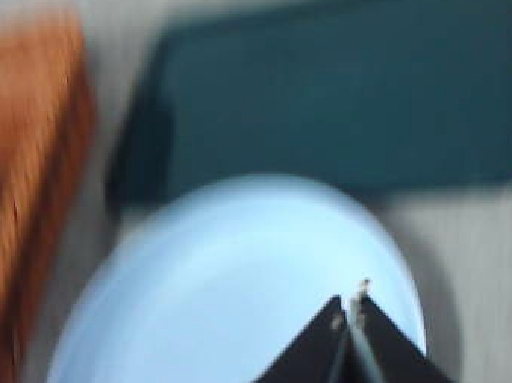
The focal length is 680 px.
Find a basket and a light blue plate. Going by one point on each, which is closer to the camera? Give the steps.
Basket: at (6, 77), depth ≈ 48.0 cm
Light blue plate: at (218, 305), depth ≈ 36.0 cm
Compare the depths: 36.0 < 48.0
Answer: light blue plate
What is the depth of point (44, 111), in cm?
39.7
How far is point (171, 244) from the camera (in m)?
0.377
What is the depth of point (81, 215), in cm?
42.9
